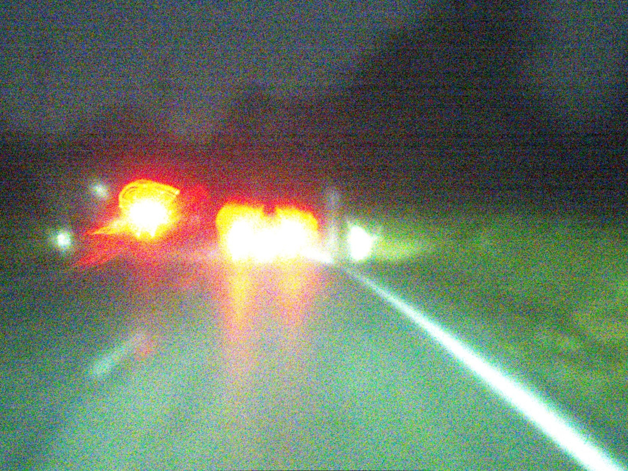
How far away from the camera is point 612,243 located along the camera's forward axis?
29657mm

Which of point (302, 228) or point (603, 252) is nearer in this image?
point (603, 252)

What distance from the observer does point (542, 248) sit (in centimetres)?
3464

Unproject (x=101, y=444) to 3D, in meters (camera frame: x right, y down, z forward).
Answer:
(-1.37, 1.33, 8.66)

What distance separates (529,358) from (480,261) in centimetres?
2500

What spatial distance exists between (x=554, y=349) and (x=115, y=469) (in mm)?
8522

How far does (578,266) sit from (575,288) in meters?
2.51

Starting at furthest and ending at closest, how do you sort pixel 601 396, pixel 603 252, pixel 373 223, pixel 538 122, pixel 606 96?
pixel 538 122, pixel 373 223, pixel 606 96, pixel 603 252, pixel 601 396

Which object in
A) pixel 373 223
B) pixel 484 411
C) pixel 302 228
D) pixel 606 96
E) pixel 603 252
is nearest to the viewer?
pixel 484 411

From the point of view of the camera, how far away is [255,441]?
29.2 feet

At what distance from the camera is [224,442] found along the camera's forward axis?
8788 mm

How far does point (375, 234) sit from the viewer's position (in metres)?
43.8

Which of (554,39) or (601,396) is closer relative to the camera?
(601,396)

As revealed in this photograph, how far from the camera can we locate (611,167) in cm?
3210

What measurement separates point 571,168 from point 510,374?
83.1ft

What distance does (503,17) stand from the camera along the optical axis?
45340 millimetres

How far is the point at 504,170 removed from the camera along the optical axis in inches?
1818

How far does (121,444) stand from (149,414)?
5.79ft

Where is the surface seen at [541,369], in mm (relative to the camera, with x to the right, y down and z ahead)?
(2292, 1345, 13567)

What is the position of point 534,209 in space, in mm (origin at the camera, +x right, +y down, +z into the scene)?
(6863, -799, 41852)

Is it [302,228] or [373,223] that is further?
[373,223]

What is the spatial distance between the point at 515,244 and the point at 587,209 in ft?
13.0

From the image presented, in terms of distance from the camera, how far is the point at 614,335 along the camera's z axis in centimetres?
1799
